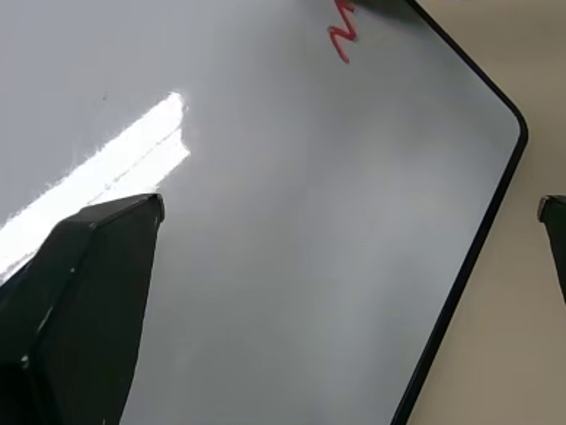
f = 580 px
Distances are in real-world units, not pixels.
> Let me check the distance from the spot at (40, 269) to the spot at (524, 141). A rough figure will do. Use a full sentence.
In the real scene, the spot at (40, 269) and the spot at (524, 141) are separated by 23 cm, point to point.
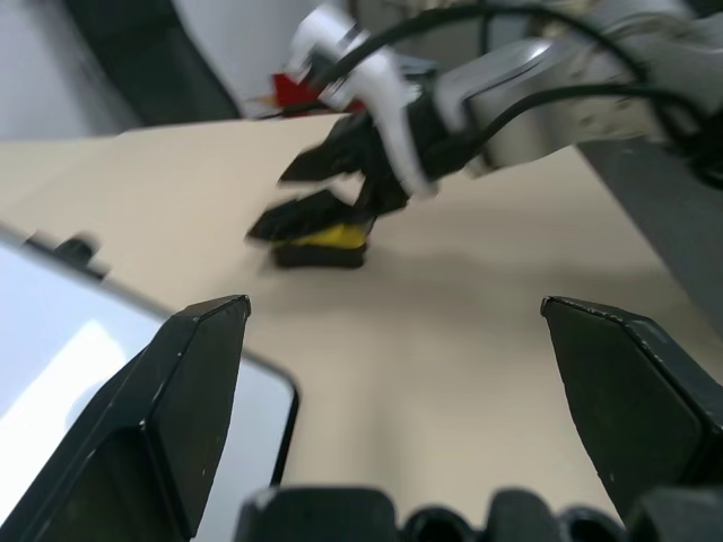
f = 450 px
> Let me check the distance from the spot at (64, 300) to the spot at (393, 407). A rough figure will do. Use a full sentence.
In the real scene, the spot at (64, 300) and the spot at (393, 407) are separated by 15 cm, point to point.
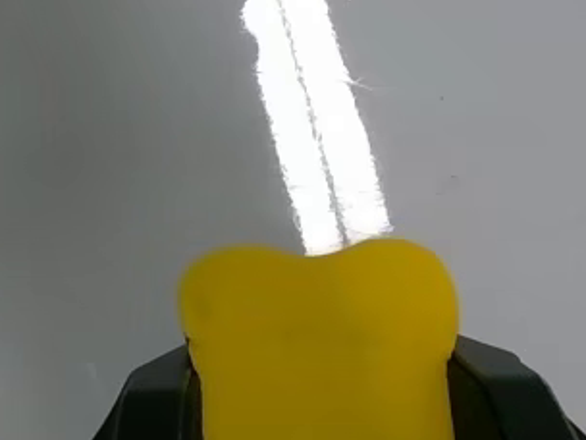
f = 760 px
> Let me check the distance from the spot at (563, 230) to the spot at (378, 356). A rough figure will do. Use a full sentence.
In the real scene, the spot at (563, 230) and the spot at (378, 356) are separated by 6 cm, point to point.
